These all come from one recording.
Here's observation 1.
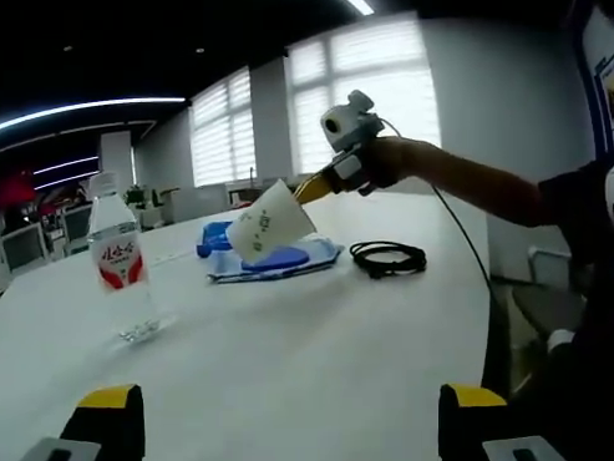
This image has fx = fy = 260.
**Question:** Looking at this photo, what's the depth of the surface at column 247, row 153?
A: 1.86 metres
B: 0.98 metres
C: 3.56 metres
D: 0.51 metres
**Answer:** C: 3.56 metres

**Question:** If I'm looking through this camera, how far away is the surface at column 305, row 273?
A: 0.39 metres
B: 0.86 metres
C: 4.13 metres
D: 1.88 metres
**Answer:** A: 0.39 metres

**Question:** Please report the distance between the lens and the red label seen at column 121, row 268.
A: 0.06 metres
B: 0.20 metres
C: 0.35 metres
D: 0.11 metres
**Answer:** B: 0.20 metres

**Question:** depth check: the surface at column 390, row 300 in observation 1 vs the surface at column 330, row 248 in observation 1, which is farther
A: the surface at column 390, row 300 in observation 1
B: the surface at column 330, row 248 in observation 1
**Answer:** B: the surface at column 330, row 248 in observation 1

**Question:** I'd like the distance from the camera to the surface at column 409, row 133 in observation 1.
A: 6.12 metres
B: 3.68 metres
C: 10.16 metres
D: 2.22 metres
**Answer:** D: 2.22 metres

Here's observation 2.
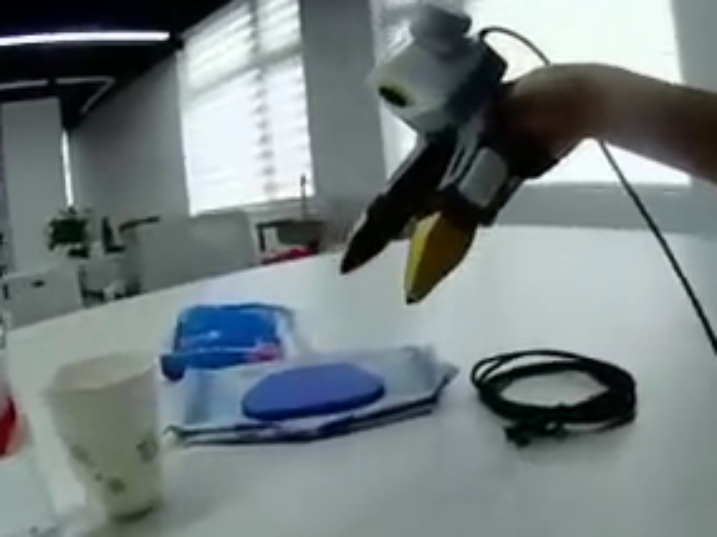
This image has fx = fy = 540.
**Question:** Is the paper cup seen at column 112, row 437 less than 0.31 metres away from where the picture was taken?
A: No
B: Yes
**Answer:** B: Yes

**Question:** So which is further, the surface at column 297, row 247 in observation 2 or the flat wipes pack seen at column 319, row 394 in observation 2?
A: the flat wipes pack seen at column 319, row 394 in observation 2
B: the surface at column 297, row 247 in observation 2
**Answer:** B: the surface at column 297, row 247 in observation 2

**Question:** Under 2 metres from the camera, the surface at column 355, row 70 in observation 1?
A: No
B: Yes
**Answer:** A: No

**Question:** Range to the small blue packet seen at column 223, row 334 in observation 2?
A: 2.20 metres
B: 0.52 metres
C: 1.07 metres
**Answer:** B: 0.52 metres

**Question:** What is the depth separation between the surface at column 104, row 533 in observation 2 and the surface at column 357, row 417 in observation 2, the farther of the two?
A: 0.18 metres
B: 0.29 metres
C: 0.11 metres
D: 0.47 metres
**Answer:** C: 0.11 metres

